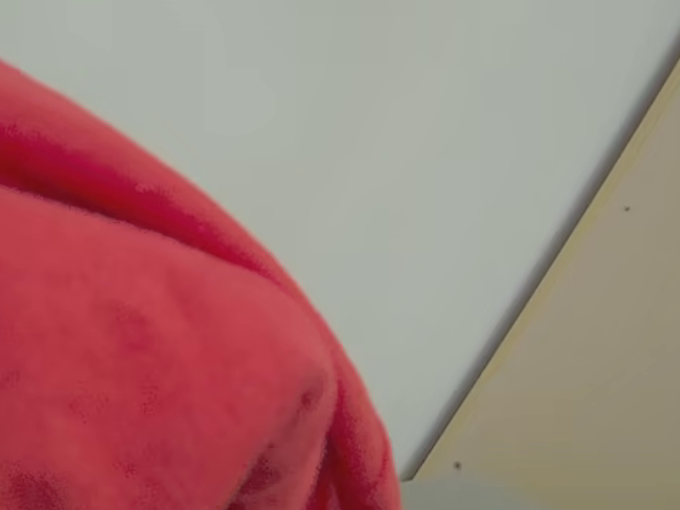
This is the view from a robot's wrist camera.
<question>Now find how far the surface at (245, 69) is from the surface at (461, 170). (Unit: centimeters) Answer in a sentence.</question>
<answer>It comes to 32.4cm.</answer>
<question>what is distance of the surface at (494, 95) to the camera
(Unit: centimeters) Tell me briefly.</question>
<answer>Somewhere near 79.6cm.</answer>
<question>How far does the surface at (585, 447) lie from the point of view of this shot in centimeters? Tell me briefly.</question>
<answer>Somewhere near 89.9cm.</answer>
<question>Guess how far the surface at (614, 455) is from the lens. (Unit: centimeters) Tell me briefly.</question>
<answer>88.9cm.</answer>
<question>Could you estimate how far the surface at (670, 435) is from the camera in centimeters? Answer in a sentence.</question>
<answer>The surface at (670, 435) sits about 87.6cm away.</answer>
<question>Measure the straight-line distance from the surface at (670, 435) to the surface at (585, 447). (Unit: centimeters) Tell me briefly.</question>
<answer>Approximately 8.1cm.</answer>
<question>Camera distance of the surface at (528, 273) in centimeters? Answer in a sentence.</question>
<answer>The surface at (528, 273) sits about 103.8cm away.</answer>
